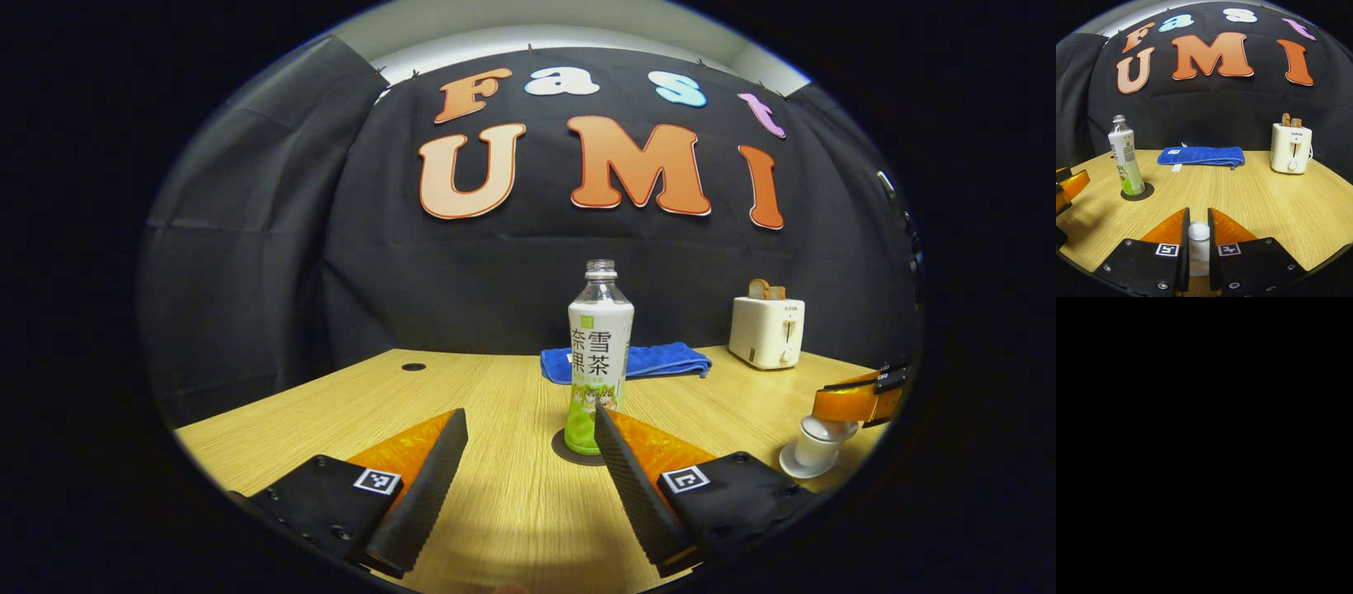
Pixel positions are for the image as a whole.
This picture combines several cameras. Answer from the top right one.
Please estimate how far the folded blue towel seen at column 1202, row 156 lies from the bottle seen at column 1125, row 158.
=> Around 30.9 centimeters, point to point.
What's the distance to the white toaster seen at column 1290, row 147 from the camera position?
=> It's roughly 35.7 centimeters from the lens.
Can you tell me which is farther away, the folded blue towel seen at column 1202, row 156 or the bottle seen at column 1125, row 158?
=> The folded blue towel is the farther one.
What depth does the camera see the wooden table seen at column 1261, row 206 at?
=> The depth is 24.2 centimeters.
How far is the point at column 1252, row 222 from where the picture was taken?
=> 19.8 centimeters, roughly.
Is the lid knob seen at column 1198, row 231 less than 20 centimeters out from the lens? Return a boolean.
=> True
